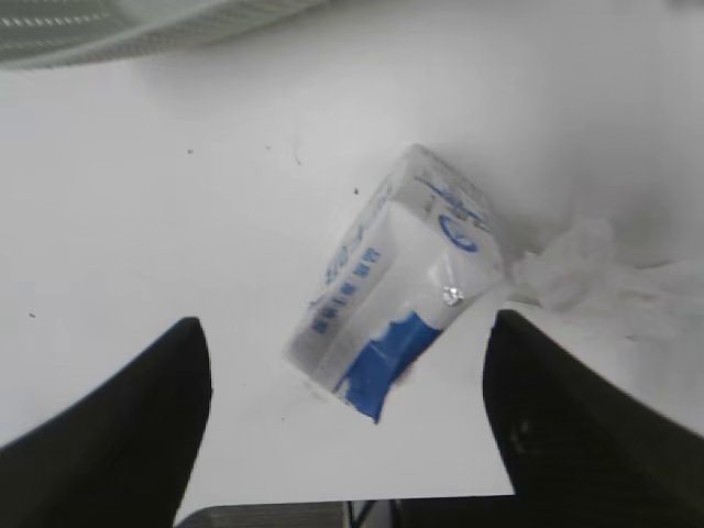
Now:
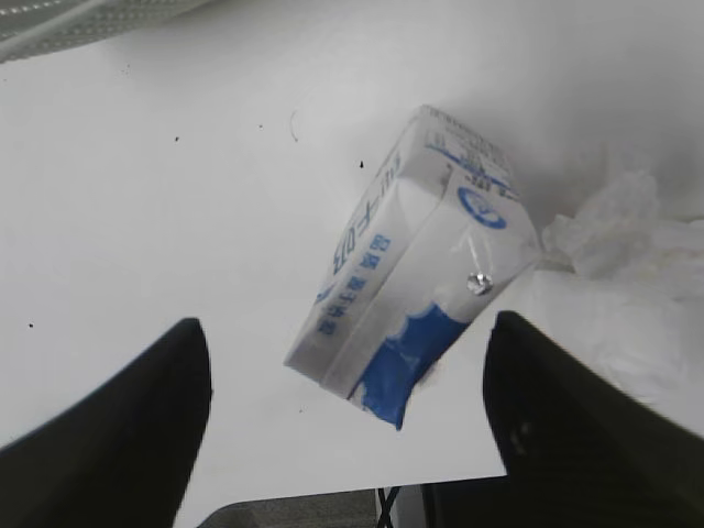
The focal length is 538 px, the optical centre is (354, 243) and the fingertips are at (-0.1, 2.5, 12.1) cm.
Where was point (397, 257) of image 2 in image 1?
[384, 269]
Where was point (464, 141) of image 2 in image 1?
[448, 178]
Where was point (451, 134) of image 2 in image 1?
[437, 171]
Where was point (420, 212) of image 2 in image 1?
[406, 232]
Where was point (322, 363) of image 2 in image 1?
[314, 358]
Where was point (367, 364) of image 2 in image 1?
[353, 362]
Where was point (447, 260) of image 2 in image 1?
[426, 274]
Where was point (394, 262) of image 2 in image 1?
[381, 273]
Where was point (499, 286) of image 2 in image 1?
[469, 300]
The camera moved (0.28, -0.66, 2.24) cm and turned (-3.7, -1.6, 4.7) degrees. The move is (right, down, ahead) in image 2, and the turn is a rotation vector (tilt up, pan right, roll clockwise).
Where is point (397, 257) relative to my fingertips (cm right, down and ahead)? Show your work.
Same point in image 1: (384, 269)
Lens distortion: small
With the camera's turn undone = (384, 269) rotated by (3.7, 1.6, -4.7) degrees = (400, 231)
Disparity in y = 231 − 257 = -26 px
Pixels from centre = 231 − 243 = -12 px
Depth = (focal length × move down − pixels from centre × move ahead) ÷ disparity = (538 × (-0.66) − (-12) × 2.24) ÷ (-26) = (-355.08 − (-26.88)) ÷ (-26) = -328.2 ÷ (-26) = 12.6 cm
Right of the camera = (x − centre x) × depth ÷ focal length = (397 − 354) × 12.6 ÷ 538 = 1.0 cm
Down from the camera = (y − centre y) × depth ÷ focal length = (257 − 243) × 12.6 ÷ 538 = 0.3 cm
Offset = (right, down, depth) − fingertips = (1.0, 0.3, 12.6) − (-0.1, 2.5, 12.1) = (1.1, -2.2, 0.5) cm
Between the fingers? no
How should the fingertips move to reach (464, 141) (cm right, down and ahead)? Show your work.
Same point in image 1: (448, 178)
Lens distortion: small
With the camera's turn undone = (448, 178) rotated by (3.7, 1.6, -4.7) degrees = (457, 134)
Disparity in x = 457 − 464 = -7 px, too small to triangulate
Depth ≈ 17.5 cm
Right of the camera = (x − centre x) × depth ÷ focal length = (464 − 354) × 17.5 ÷ 538 = 3.6 cm
Down from the camera = (y − centre y) × depth ÷ focal length = (141 − 243) × 17.5 ÷ 538 = -3.3 cm
Offset = (right, down, depth) − fingertips = (3.6, -3.3, 17.5) − (-0.1, 2.5, 12.1) = (3.7, -5.8, 5.4) cm
Between the fingers? no
